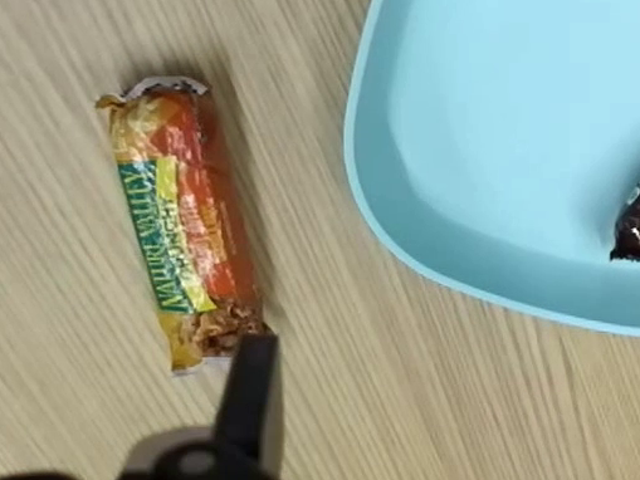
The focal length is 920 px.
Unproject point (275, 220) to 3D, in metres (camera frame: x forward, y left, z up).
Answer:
(0.381, 0.018, 0.008)

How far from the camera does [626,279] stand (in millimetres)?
368

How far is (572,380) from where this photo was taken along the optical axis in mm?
402

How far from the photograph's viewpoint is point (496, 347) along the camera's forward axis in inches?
15.66

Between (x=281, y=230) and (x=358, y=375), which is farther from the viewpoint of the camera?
(x=358, y=375)

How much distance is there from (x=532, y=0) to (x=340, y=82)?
0.08 meters

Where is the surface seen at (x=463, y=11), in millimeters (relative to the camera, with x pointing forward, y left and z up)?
(336, -53, 83)

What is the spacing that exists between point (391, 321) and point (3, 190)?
0.562 ft

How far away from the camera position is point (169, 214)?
35.4 centimetres

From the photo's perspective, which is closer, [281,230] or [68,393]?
[281,230]

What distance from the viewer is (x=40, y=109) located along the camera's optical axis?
36.9 cm

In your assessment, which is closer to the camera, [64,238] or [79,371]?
[64,238]

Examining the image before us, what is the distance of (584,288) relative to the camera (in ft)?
1.20

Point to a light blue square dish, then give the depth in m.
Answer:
(524, 47), 0.339 m

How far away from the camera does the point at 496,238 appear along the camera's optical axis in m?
0.37

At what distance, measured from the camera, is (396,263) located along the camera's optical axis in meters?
0.38

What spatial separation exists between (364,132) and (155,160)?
7.8 centimetres

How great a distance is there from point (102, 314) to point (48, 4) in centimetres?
13.4
